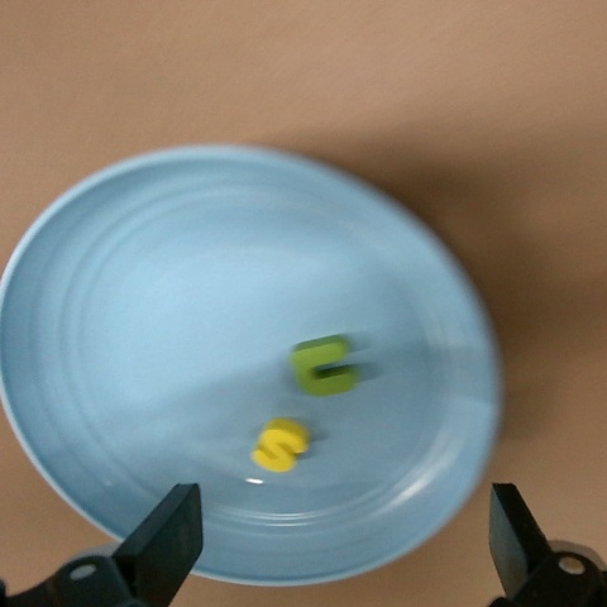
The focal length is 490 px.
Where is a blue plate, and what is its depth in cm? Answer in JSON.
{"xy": [161, 316], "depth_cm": 20.1}
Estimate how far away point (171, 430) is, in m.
0.221
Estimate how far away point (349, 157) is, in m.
0.181
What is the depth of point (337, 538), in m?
0.230
